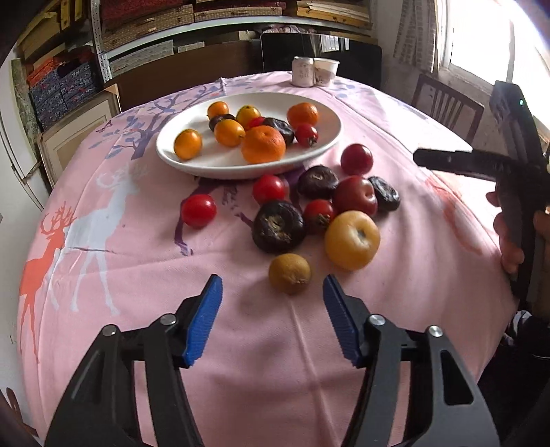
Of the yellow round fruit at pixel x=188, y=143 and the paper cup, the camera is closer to the yellow round fruit.
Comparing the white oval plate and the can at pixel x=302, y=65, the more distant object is the can.
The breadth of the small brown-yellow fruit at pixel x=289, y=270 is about 0.03 metres.
